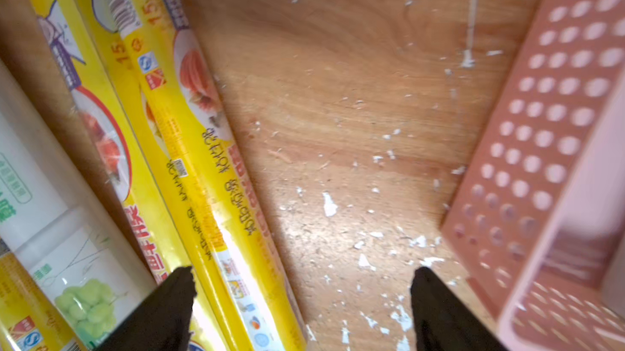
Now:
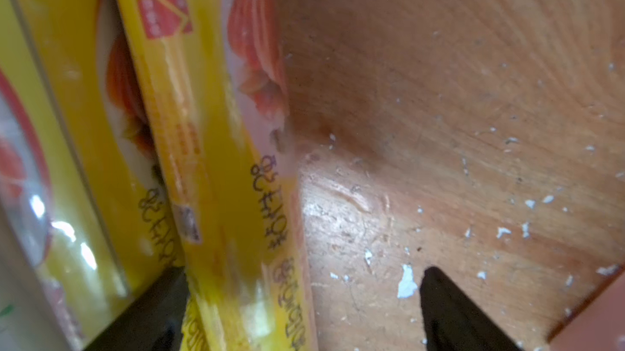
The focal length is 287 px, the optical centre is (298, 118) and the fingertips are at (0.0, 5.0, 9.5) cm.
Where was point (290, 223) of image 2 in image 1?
[230, 161]
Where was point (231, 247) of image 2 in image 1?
[202, 175]
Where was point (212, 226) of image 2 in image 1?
[190, 165]
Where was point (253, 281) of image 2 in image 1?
[214, 190]
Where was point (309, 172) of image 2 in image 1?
[251, 146]
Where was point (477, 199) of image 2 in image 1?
[352, 141]
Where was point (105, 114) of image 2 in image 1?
[148, 125]
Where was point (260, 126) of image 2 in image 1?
[202, 115]
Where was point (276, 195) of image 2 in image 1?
[218, 147]
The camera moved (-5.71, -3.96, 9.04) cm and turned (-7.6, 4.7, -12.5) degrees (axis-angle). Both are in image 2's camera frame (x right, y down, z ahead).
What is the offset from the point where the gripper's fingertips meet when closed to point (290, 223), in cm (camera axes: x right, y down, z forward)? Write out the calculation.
In image 1: (230, 161)
Lens distortion: small
Corrected for the turn = (230, 161) rotated by (7.6, -4.7, 12.5) degrees = (202, 105)
Shift in y = 105 - 223 = -118 px
Pixels from centre = 105 - 118 = -13 px
Depth = (focal length * move down - pixels from centre * move ahead) / shift = (287 * (-3.96) - (-13) * 9.04) / (-118) = (-1136.52 - (-117.52)) / (-118) = -1019 / (-118) = 8.6 cm
Right of the camera ~ -0.2 cm
Down from the camera ~ 3.0 cm
From the fingertips = (right, down, depth) - fingertips = (-0.2, 3.0, 8.6) - (0.0, 5.0, 9.5) = (-0.2, -2.0, -0.9) cm
Between the fingers? no
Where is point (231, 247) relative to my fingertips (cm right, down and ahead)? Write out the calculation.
In image 1: (202, 175)
Lens distortion: small
Corrected for the turn = (202, 175) rotated by (7.6, -4.7, 12.5) degrees = (170, 113)
Shift in y = 113 - 247 = -134 px
Pixels from centre = 113 - 118 = -5 px
Depth = (focal length * move down - pixels from centre * move ahead) / shift = (287 * (-3.96) - (-5) * 9.04) / (-134) = (-1136.52 - (-45.2)) / (-134) = -1091.32 / (-134) = 8.1 cm
Right of the camera ~ -1.9 cm
Down from the camera ~ 3.4 cm
From the fingertips = (right, down, depth) - fingertips = (-1.9, 3.4, 8.1) - (0.0, 5.0, 9.5) = (-1.9, -1.6, -1.4) cm
Between the fingers? no
